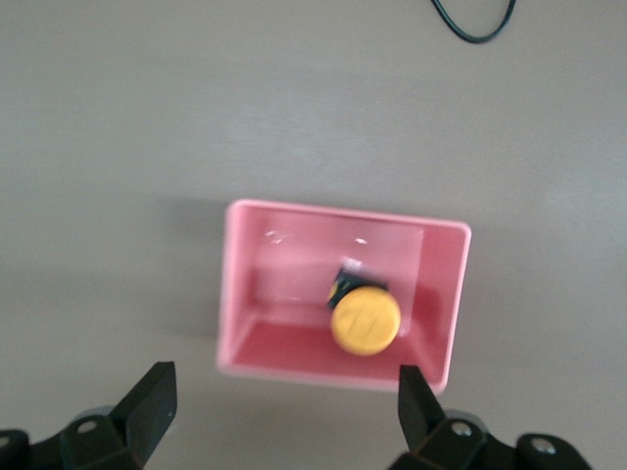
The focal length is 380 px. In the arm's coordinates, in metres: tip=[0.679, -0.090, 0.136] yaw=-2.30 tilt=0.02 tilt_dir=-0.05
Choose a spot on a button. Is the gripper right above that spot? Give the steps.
Button: pixel (364, 317)
Going straight down, the gripper lands at: (302, 293)
Error right in the picture ≈ 0.041 m
Error up in the picture ≈ 0.004 m
Picture right, in the arm's axes = (cos(yaw), sin(yaw)) = (cos(-2.30), sin(-2.30)) = (-0.666, -0.746)
Picture up, in the arm's axes = (-sin(yaw), cos(yaw)) = (0.746, -0.666)
Move = error right * picture right + error up * picture up = 0.041 * (-0.666, -0.746) + 0.004 * (0.746, -0.666) = (-0.024, -0.033) m
New position = tip + move = (0.679, -0.090) + (-0.024, -0.033) = (0.655, -0.123) m
Length of the move = sqrt((-0.024)^2 + (-0.033)^2) = 0.041 m
Lined up (within 0.02 m)? 0.041 >= 0.02, so no
